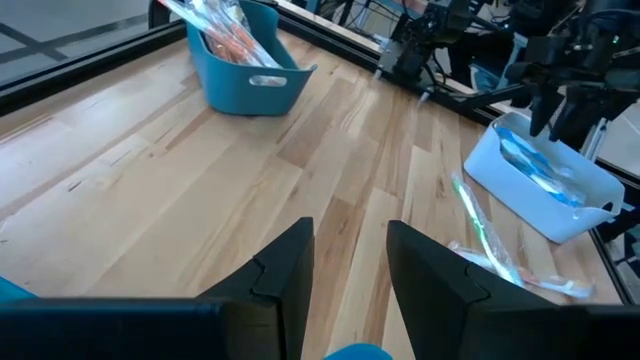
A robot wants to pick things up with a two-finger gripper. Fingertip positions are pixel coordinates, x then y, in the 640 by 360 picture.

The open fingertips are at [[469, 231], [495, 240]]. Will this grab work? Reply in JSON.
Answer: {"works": true}

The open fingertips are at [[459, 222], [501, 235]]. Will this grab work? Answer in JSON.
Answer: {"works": true}

